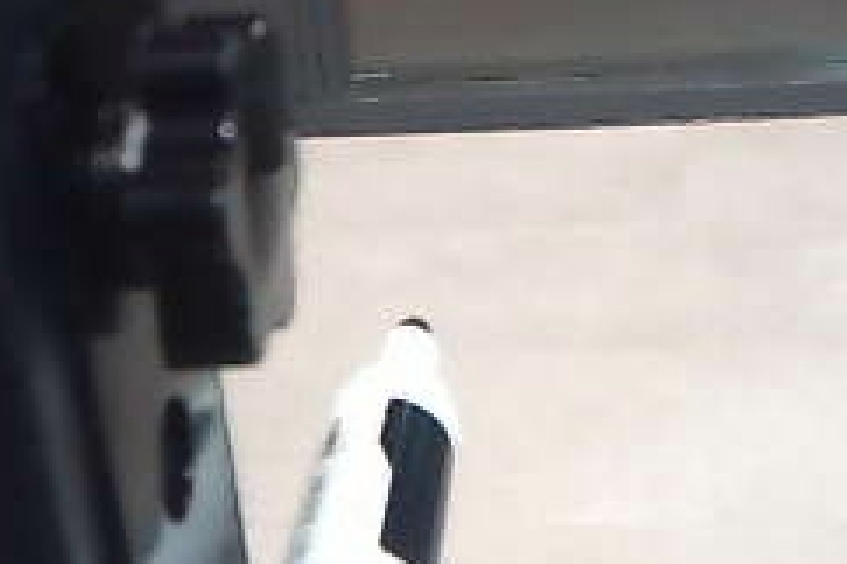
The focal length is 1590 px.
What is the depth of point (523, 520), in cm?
147.7
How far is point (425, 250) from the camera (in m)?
1.960
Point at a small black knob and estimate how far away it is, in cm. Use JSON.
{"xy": [201, 145], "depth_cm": 9.4}
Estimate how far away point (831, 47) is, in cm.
218.7
